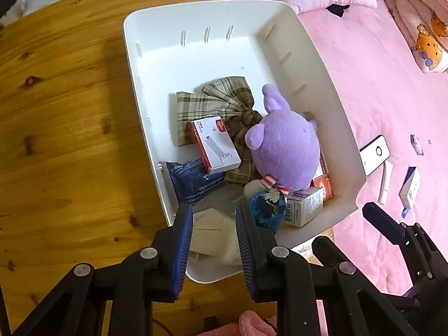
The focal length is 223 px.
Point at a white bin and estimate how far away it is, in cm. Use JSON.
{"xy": [339, 114], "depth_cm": 25.5}
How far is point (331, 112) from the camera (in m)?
0.267
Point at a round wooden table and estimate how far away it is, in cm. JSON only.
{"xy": [49, 128], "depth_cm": 25.7}
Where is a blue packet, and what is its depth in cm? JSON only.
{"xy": [194, 181], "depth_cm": 24.6}
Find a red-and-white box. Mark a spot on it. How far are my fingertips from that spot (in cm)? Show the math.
Where the fingertips would meet: at (209, 211), depth: about 13.1 cm
Red-and-white box: at (216, 143), depth: about 24.6 cm
Ahead = object depth - fingertip depth = 24.6 - 13.1 = 11.5 cm
Right of the fingertips: about 0.7 cm
Down from the fingertips: about -4.6 cm
Distance = sqrt(ahead^2 + right^2 + down^2) = sqrt(11.5^2 + 0.7^2 + (-4.6)^2) = 12.4 cm
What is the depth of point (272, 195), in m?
0.201
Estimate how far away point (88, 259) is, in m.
0.238
